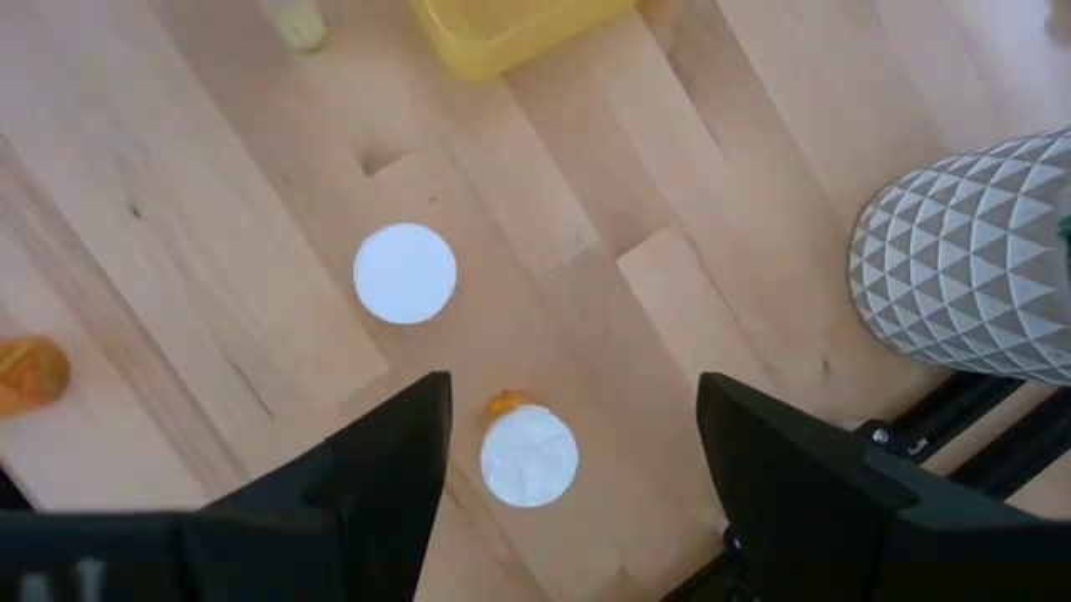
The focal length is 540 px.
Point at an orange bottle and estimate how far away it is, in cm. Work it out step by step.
Location: (30, 372)
Opposite edges: (35, 335), (35, 408)
Size in pixels = 408 - 335 = 73 px
Actual size ≈ 3.7 cm
Distance from the camera = focal length × actual size / size in pixels = 540 × 3.7 / 73 = 27.4 cm
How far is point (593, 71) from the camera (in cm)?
31.7
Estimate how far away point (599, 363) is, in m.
0.32
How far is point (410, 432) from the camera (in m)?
0.08
